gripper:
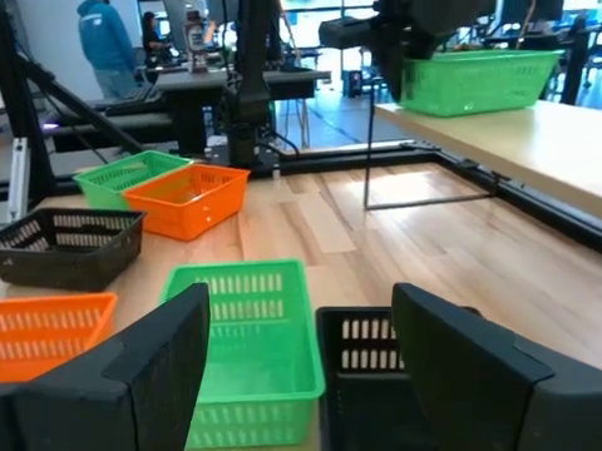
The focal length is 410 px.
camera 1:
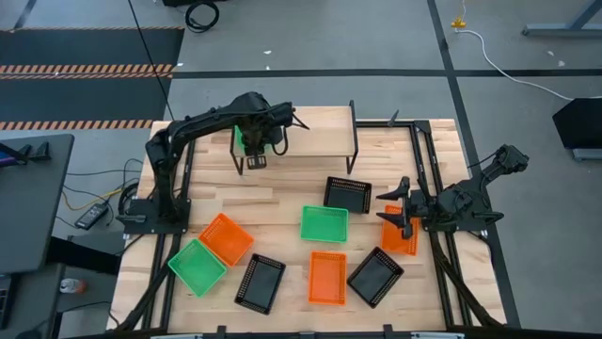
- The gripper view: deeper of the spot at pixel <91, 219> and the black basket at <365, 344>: spot at pixel <91, 219>
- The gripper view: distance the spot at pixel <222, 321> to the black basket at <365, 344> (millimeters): 131
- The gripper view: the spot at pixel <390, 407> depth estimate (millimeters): 279
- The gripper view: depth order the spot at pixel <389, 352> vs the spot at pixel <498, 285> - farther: spot at pixel <498, 285>
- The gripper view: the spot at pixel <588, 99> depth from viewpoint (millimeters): 3299
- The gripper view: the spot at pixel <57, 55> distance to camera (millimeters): 3467
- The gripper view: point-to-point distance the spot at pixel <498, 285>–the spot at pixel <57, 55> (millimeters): 4183
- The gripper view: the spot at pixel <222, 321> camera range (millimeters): 357
